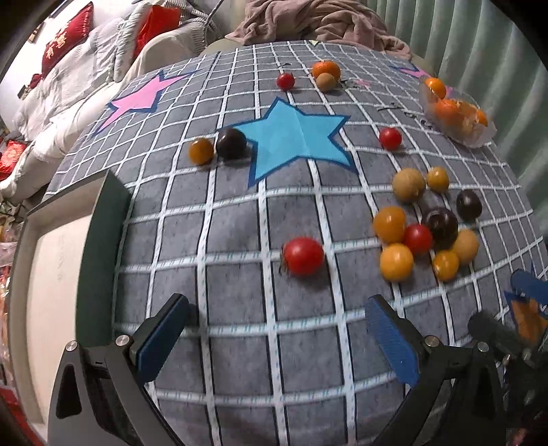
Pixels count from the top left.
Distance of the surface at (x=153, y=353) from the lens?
2.6 inches
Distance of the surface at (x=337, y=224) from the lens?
5.3 inches
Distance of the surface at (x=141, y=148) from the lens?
7.4 inches
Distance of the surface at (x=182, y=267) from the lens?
4.9 inches
